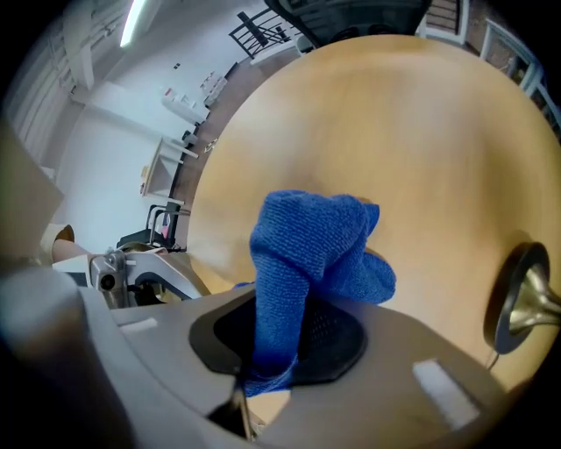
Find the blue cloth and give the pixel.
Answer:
(316, 246)

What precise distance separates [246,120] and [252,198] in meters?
0.206

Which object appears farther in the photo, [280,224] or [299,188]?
[299,188]

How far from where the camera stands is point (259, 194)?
20.0 cm

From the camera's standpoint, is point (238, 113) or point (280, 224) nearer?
point (280, 224)

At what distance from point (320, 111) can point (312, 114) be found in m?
0.013

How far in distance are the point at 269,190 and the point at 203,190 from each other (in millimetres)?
205

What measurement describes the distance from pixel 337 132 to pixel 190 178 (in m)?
2.717

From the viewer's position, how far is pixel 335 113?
0.156 meters

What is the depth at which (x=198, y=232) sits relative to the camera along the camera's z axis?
28.1cm

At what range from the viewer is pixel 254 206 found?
0.202 meters

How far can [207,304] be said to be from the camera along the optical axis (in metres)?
0.061

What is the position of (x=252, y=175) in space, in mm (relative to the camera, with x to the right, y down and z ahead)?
(-47, -74, 215)

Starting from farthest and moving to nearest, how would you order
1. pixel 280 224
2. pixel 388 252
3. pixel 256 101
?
pixel 256 101 → pixel 388 252 → pixel 280 224

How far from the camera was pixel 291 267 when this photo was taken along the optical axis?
6.7 cm

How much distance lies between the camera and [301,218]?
69 millimetres

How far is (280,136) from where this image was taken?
0.655ft

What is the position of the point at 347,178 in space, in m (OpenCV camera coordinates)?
(0.076, -0.047, 0.138)
